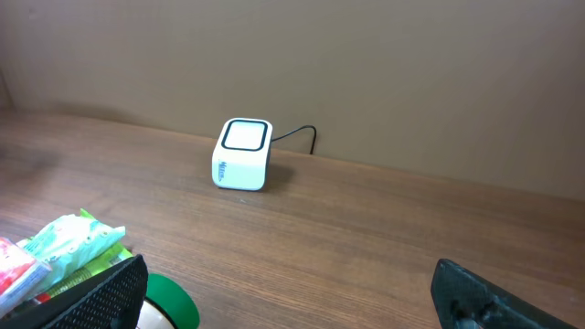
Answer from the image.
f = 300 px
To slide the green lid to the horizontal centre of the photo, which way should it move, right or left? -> Right.
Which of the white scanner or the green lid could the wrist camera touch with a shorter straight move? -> The green lid.
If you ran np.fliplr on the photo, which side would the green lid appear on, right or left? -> Right.
